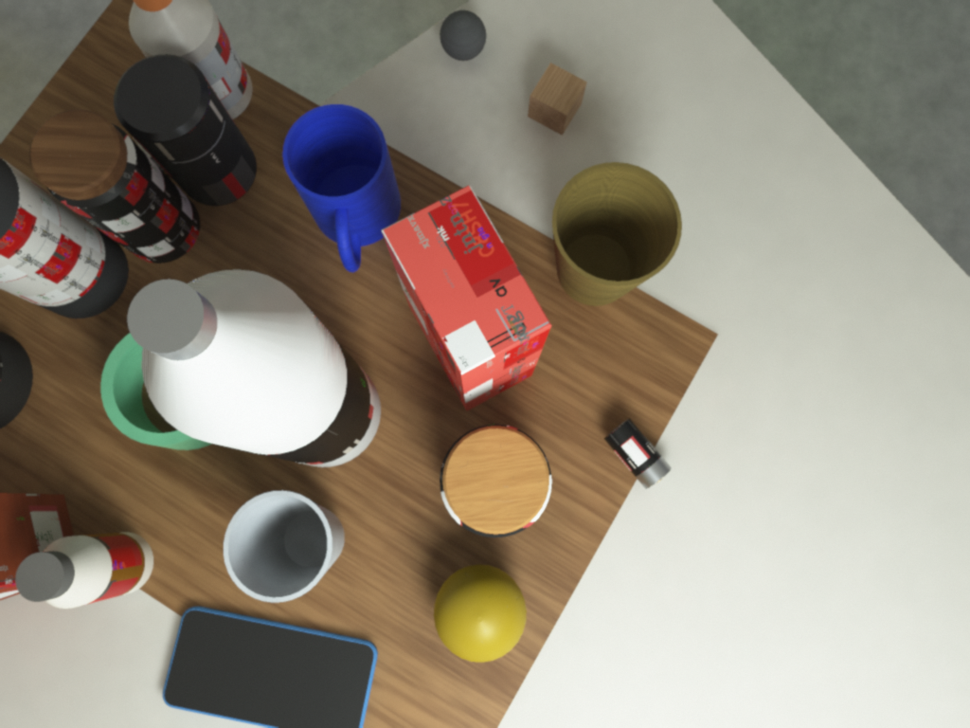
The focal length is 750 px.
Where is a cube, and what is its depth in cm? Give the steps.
Position in the image: (556, 99)
Endpoints: (542, 124), (570, 73)
Apparent span = √((570 - 542)² + (124 - 73)²) = 58 px
Actual span ≈ 4.6 cm
Distance = focal length · actual span / apparent span = 750 · 4.6 / 58 = 59.5 cm
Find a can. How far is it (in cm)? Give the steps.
Position in the image: (185, 128)
Endpoints: (131, 66), (248, 190)
Apparent span = √((248 - 131)² + (190 - 66)²) = 170 px
Actual span ≈ 12.7 cm
Distance = focal length · actual span / apparent span = 750 · 12.7 / 170 = 56.0 cm
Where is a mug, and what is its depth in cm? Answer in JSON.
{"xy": [340, 168], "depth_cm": 63.7}
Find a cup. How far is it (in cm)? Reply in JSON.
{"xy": [281, 545], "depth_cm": 57.4}
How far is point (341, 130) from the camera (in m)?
0.578
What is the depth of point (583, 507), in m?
0.590
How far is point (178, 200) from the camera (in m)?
0.580
